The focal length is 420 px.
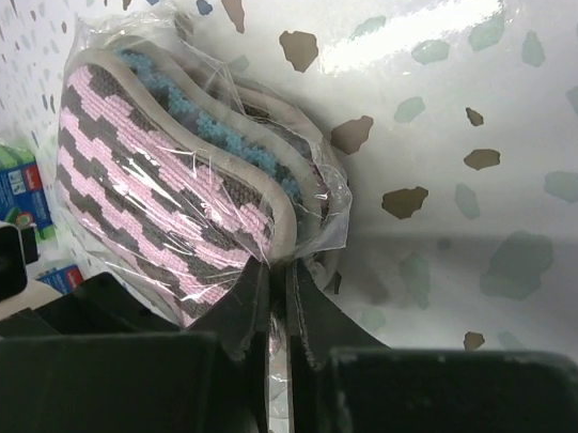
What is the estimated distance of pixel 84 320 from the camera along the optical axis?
0.228m

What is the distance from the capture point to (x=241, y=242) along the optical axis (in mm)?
145

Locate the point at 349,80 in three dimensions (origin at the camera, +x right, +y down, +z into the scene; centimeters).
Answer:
(2.1, -4.7, 14.6)

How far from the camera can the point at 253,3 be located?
6.54 inches

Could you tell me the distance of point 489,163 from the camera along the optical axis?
121mm

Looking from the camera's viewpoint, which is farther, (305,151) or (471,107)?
(305,151)

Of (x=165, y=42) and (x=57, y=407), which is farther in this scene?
(x=165, y=42)

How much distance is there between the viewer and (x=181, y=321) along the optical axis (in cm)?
18.4

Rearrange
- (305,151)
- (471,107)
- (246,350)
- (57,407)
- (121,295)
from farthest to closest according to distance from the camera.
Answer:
(121,295)
(305,151)
(471,107)
(246,350)
(57,407)

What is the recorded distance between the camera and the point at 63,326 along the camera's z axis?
0.721 ft

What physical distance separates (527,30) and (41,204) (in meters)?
0.551

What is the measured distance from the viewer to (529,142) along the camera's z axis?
0.368 feet

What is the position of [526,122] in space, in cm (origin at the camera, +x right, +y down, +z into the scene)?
(6.3, -2.5, 11.1)

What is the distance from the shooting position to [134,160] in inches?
6.49

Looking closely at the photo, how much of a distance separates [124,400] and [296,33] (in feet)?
0.492

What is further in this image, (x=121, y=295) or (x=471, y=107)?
(x=121, y=295)

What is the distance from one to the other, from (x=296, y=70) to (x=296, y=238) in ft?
0.222

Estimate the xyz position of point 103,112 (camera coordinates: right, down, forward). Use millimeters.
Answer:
(-75, -42, 166)

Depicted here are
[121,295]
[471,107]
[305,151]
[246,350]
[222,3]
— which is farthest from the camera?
[121,295]

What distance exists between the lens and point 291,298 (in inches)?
4.00

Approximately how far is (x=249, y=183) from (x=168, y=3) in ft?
0.409

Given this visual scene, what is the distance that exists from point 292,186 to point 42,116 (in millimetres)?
383

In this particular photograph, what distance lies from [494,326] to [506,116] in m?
0.068
